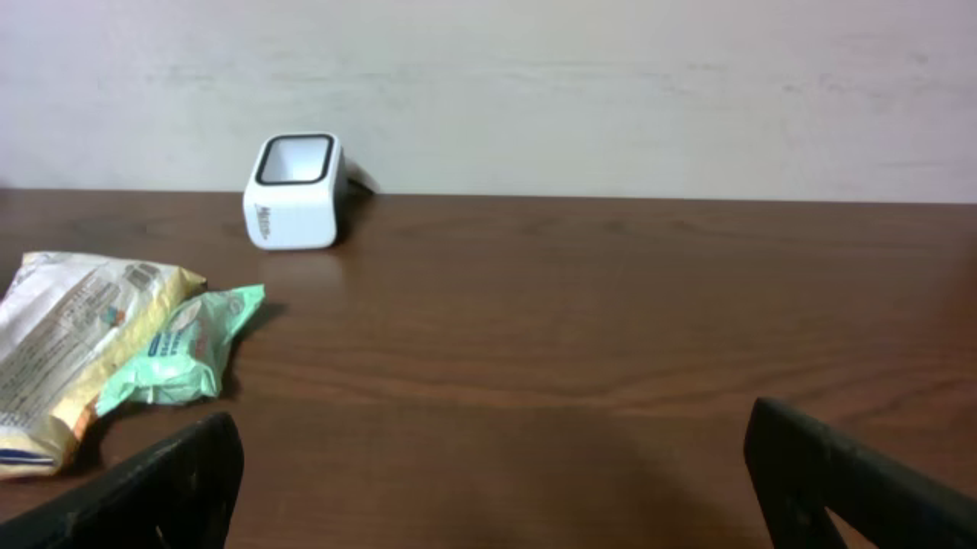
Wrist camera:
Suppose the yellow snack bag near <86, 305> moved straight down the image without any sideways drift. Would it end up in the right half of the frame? no
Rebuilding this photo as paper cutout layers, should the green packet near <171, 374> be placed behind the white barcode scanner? no
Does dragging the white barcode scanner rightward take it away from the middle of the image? no
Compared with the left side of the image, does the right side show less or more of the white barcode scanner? less
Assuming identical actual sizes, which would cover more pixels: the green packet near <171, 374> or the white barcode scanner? the green packet
